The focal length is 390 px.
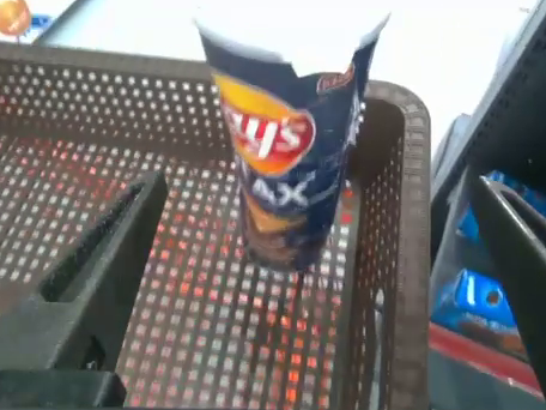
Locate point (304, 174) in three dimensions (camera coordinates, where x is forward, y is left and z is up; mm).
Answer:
(167, -14, 13)

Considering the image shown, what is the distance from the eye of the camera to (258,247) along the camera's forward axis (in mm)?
244

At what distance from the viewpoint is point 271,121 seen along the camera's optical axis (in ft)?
0.469

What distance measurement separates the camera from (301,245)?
23.0 centimetres

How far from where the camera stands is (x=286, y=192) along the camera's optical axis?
17.8 centimetres

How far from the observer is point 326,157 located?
163mm

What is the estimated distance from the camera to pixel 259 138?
153 mm

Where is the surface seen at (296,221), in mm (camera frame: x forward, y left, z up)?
(201, -12, -8)

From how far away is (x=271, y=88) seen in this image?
0.130m

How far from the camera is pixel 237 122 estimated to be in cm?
15.4

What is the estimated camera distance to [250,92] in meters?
0.135
